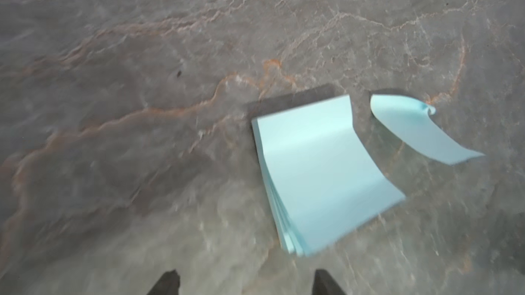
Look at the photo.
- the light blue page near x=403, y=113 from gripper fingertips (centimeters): 18.0
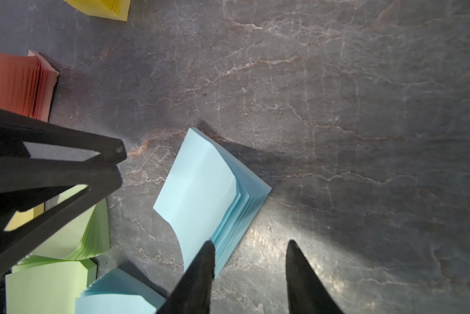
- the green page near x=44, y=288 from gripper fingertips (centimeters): 28.4
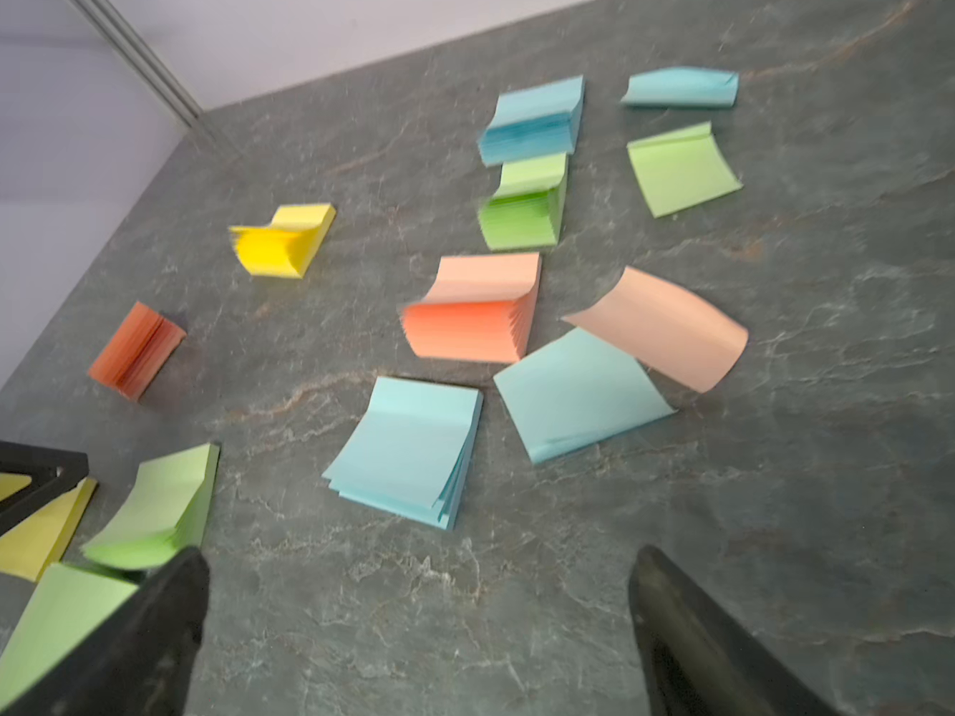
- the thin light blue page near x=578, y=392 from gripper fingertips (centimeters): 20.3
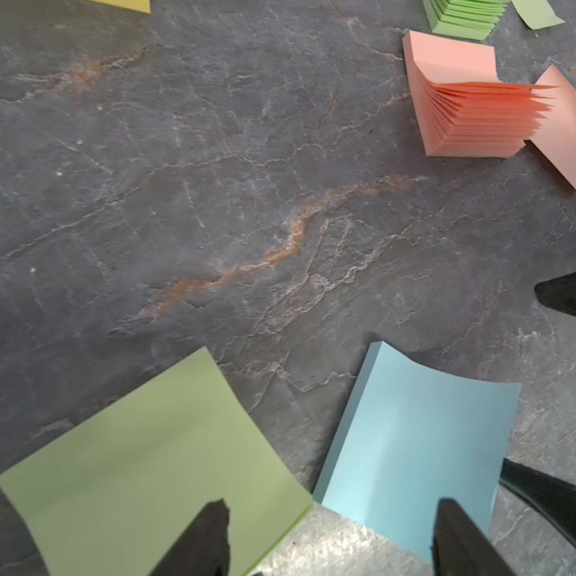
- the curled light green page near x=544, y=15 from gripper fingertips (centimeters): 41.5
